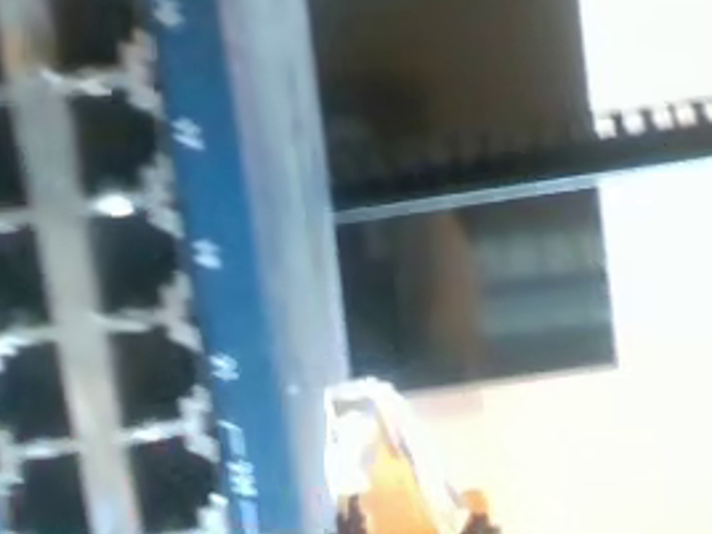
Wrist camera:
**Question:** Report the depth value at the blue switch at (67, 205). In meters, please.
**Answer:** Roughly 0.183 m.

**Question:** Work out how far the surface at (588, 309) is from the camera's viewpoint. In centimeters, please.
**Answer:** 329.3 cm from the camera.

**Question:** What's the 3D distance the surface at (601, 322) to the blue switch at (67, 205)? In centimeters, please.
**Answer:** That's roughly 316.5 cm.

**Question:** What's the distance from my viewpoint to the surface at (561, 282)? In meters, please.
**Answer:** That's 3.282 m.

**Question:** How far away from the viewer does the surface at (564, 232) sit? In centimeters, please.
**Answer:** 326.6 cm or so.

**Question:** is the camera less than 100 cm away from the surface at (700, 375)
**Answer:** No

